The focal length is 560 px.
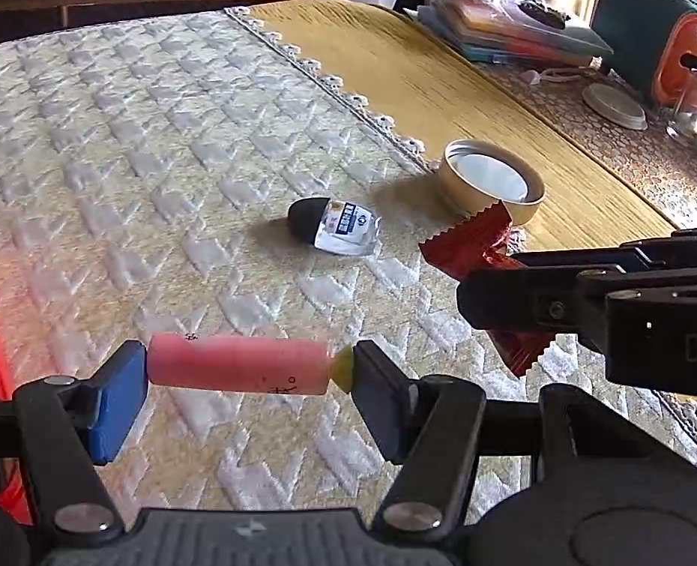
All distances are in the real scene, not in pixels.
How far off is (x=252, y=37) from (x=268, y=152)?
200mm

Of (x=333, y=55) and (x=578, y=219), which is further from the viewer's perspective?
(x=333, y=55)

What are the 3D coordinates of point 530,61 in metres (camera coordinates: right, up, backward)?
(0.219, 0.246, -0.590)

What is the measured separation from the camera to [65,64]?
0.41 meters

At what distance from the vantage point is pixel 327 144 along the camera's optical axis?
39.4cm

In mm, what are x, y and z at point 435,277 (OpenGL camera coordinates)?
(50, 2, -321)

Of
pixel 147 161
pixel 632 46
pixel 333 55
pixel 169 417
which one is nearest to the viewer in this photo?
pixel 169 417

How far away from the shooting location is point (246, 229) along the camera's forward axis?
1.041 ft

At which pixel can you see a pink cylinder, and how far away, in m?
(237, 366), 0.144 m

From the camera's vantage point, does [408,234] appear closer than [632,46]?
Yes

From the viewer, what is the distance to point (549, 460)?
7.7 centimetres

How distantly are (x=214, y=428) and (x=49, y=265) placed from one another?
0.422 ft

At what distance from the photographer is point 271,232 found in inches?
12.60

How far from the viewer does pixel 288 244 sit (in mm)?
316

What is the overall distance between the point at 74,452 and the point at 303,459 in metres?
0.17

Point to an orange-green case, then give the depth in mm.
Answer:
[675, 49], 526 mm

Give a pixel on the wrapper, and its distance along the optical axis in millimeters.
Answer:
[465,244], 177 millimeters

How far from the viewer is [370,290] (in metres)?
0.30

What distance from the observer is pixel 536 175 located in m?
0.38

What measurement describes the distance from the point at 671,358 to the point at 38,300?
0.27 meters
